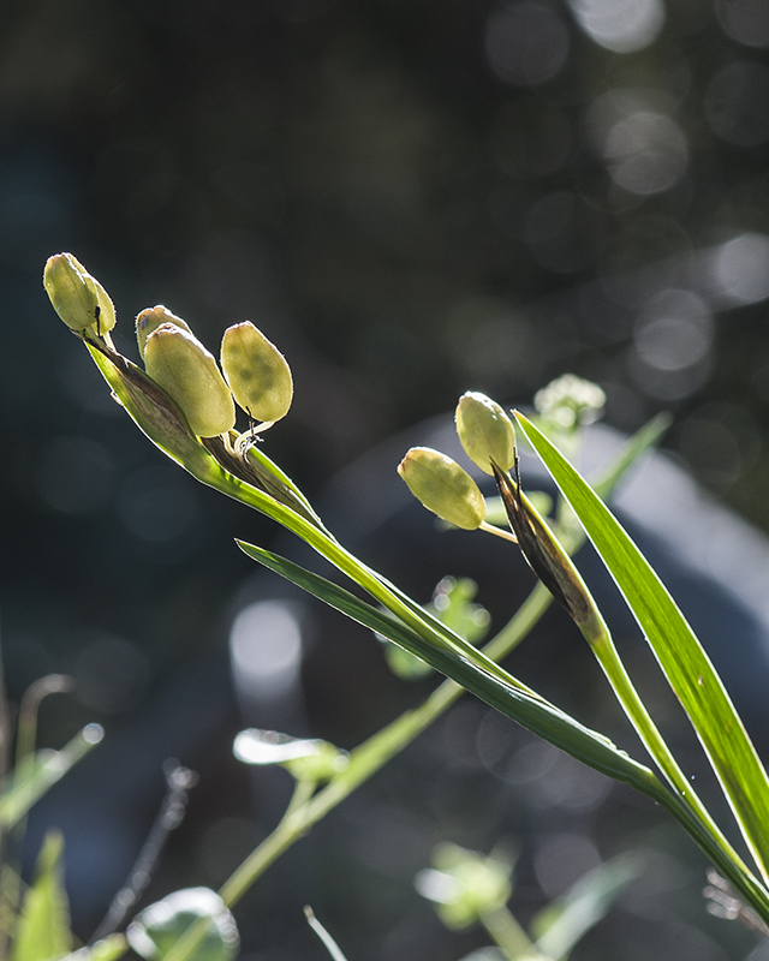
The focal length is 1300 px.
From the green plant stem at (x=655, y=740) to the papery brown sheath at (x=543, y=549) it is 39mm.
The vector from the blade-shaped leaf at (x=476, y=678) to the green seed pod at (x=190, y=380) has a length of 74mm.
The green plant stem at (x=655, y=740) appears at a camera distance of 230mm.
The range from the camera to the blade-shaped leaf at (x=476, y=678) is 222mm.
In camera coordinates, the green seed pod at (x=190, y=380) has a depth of 237mm.
